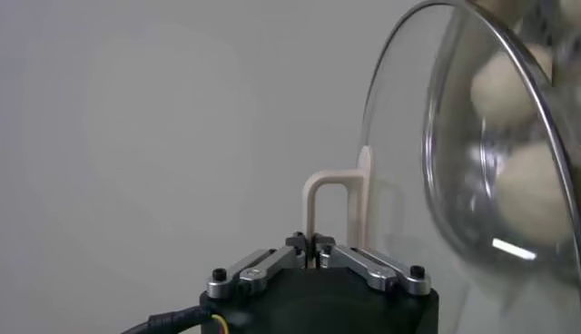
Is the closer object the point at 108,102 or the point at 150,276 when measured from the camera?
the point at 108,102

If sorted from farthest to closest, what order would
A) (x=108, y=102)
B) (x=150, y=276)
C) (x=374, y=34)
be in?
(x=150, y=276)
(x=108, y=102)
(x=374, y=34)

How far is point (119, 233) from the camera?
61.7 cm

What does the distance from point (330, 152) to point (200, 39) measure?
317mm

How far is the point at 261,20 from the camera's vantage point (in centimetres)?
53.2

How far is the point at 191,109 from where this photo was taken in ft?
1.858

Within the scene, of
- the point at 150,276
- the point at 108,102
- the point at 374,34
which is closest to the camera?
the point at 374,34

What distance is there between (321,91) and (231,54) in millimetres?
178

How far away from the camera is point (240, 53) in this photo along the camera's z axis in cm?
54.4

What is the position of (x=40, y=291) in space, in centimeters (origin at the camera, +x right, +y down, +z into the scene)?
(-55.2, 26.6, 64.4)

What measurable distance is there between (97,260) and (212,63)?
48.0 cm

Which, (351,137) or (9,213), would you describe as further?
(9,213)

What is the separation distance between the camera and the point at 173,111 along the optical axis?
1.865ft

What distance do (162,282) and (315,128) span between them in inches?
18.04

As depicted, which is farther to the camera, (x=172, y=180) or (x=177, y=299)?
(x=177, y=299)

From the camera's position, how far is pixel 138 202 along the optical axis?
1.980ft

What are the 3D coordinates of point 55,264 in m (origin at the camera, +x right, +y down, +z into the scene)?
(-0.510, 0.203, 0.633)

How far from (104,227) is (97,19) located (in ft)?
1.320

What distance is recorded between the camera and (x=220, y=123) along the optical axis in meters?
0.569

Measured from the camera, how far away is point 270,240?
60.4 centimetres

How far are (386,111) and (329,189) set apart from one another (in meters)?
0.180

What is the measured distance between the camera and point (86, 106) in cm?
57.1

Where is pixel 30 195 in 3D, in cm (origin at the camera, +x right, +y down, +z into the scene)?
(-53.9, 5.3, 60.4)
